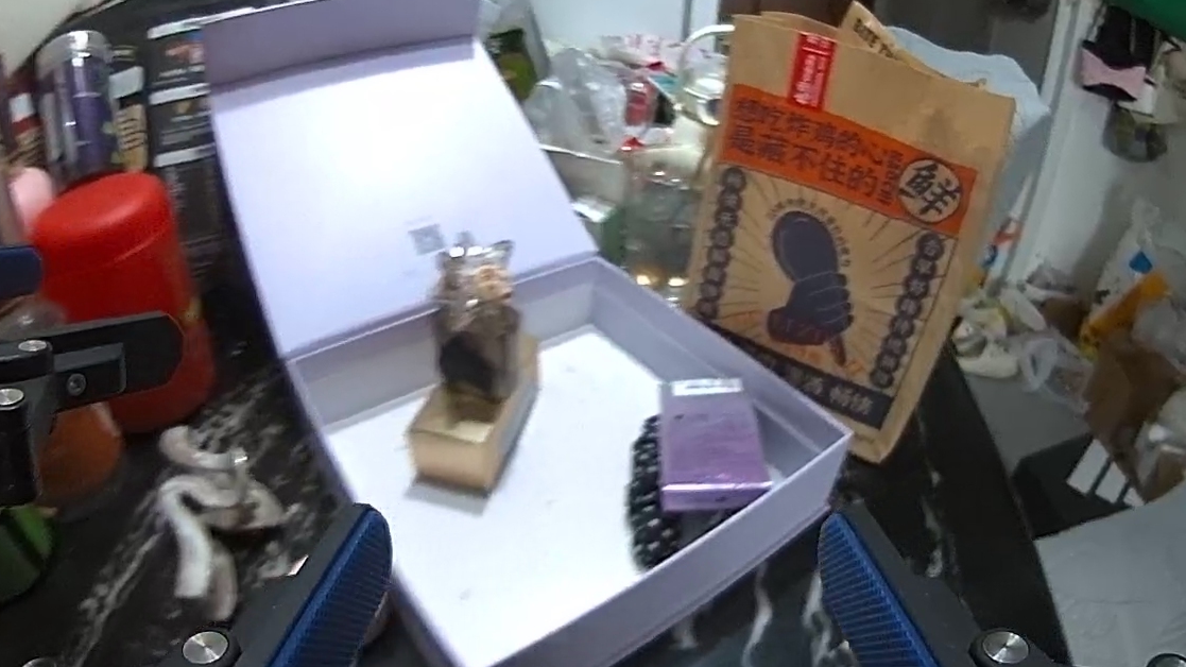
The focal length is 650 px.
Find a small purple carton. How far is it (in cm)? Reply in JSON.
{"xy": [710, 432], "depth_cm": 32.3}
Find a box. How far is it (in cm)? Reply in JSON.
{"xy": [367, 131], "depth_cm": 41.6}
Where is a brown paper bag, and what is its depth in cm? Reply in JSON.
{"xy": [852, 173], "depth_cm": 31.2}
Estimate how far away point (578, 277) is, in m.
0.448
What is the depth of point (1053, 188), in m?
1.641
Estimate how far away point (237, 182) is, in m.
0.364
